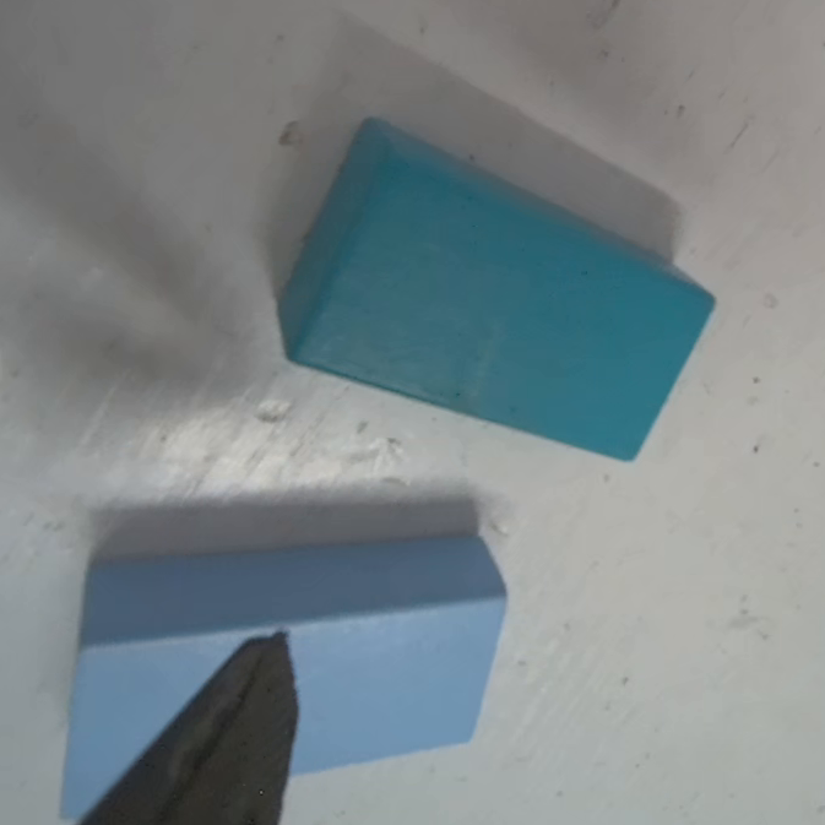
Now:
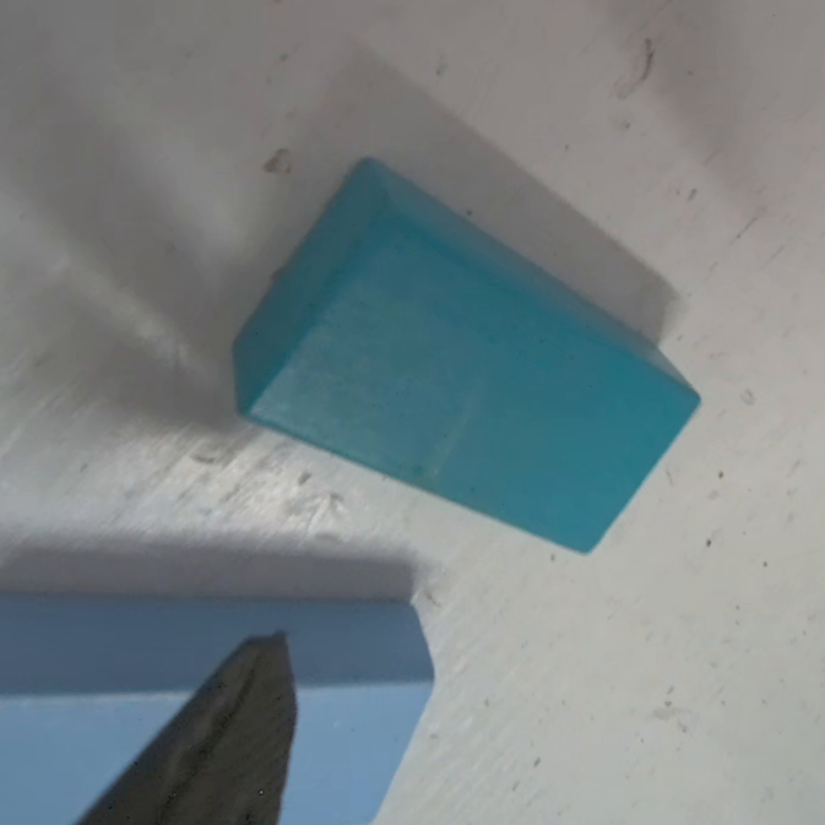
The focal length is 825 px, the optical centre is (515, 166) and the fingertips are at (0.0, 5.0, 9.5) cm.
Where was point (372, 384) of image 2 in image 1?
[402, 318]
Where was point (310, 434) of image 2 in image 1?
[354, 372]
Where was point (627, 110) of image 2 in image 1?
[603, 39]
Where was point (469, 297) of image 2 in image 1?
[478, 226]
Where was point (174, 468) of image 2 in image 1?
[243, 430]
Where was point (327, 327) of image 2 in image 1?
[354, 270]
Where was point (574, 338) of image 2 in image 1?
[586, 258]
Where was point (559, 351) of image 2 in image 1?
[573, 271]
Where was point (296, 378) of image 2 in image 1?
[333, 320]
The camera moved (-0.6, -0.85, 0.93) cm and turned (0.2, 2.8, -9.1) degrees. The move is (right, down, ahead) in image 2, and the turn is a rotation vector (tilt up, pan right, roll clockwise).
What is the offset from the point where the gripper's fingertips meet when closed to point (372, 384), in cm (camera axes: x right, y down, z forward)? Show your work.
In image 1: (402, 318)
Lens distortion: small
With the camera's turn undone = (402, 318) rotated by (-0.2, -2.8, 9.1) degrees = (338, 299)
Parallax in y = 299 - 384 = -85 px
Pixels from centre = 299 - 166 = 133 px
Depth = (focal length · move down - pixels from centre · move ahead) / parallax = (825 · (-0.85) - 133 · 0.93) / (-85) = (-701.25 - 123.69) / (-85) = -824.94 / (-85) = 9.7 cm
Right of the camera ≈ -1.7 cm
Down from the camera ≈ 2.4 cm
Offset = (right, down, depth) - fingertips = (-1.7, 2.4, 9.7) - (0.0, 5.0, 9.5) = (-1.7, -2.6, 0.2) cm
If I closed now, would that point be between the fingertips? no
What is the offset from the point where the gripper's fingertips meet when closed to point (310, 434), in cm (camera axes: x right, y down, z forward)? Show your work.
In image 1: (354, 372)
Lens distortion: small
With the camera's turn undone = (354, 372) rotated by (-0.2, -2.8, 9.1) degrees = (280, 346)
Parallax in y = 346 - 434 = -88 px
Pixels from centre = 346 - 166 = 180 px
Depth = (focal length · move down - pixels from centre · move ahead) / parallax = (825 · (-0.85) - 180 · 0.93) / (-88) = (-701.25 - 167.4) / (-88) = -868.65 / (-88) = 9.9 cm
Right of the camera ≈ -2.5 cm
Down from the camera ≈ 3.0 cm
Offset = (right, down, depth) - fingertips = (-2.5, 3.0, 9.9) - (0.0, 5.0, 9.5) = (-2.5, -2.0, 0.4) cm
If I closed now, would that point be between the fingertips? maybe
